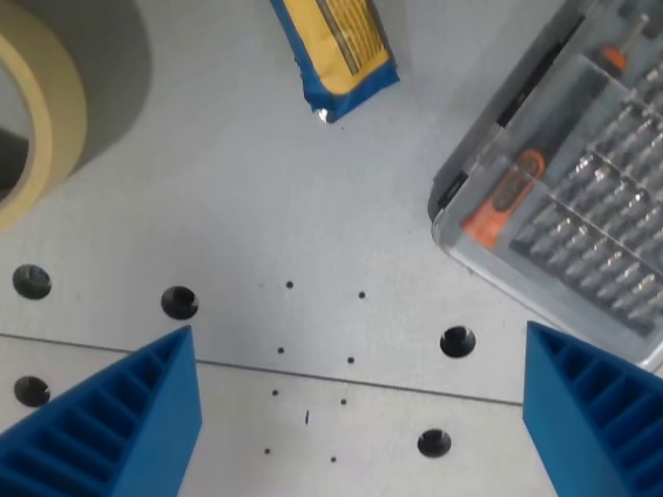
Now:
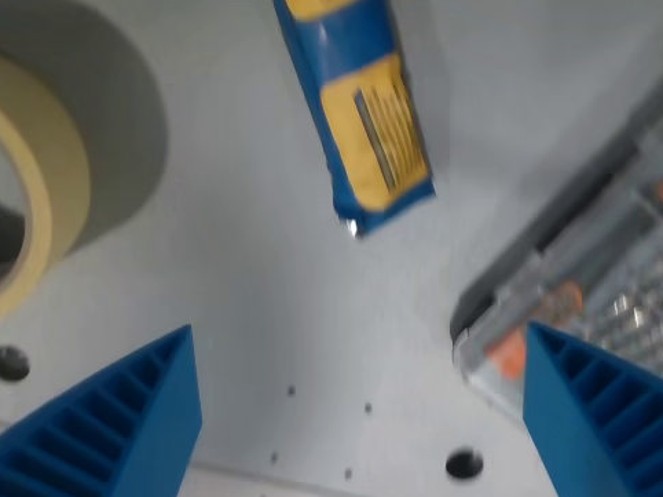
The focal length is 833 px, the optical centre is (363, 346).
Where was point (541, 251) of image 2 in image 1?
[502, 124]
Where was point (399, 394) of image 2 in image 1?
[389, 279]
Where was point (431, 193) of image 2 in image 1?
[395, 79]
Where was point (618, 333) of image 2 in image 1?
[583, 194]
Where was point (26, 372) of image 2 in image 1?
[48, 290]
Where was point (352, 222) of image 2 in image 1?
[323, 110]
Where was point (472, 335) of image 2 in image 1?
[449, 212]
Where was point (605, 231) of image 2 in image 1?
[560, 97]
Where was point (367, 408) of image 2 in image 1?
[361, 294]
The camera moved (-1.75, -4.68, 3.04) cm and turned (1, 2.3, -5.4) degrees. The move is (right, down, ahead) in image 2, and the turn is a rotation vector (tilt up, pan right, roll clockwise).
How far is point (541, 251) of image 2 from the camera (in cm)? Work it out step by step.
Same point in image 1: (502, 124)
Lens distortion: small
Corrected for the turn = (502, 124) rotated by (-1, -2.3, 5.4) degrees = (487, 153)
Shift in y = 153 - 251 = -98 px
Pixels from centre = 153 - 346 = -193 px
Depth = (focal length · move down - pixels from centre · move ahead) / shift = (833 · (-4.68) - (-193) · 3.04) / (-98) = (-3898.44 - (-586.72)) / (-98) = -3311.72 / (-98) = 33.8 cm
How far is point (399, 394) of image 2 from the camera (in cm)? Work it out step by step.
Same point in image 1: (389, 279)
Lens distortion: small
Corrected for the turn = (389, 279) rotated by (-1, -2.3, 5.4) degrees = (361, 295)
Shift in y = 295 - 394 = -99 px
Pixels from centre = 295 - 346 = -51 px
Depth = (focal length · move down - pixels from centre · move ahead) / shift = (833 · (-4.68) - (-51) · 3.04) / (-99) = (-3898.44 - (-155.04)) / (-99) = -3743.4 / (-99) = 37.8 cm
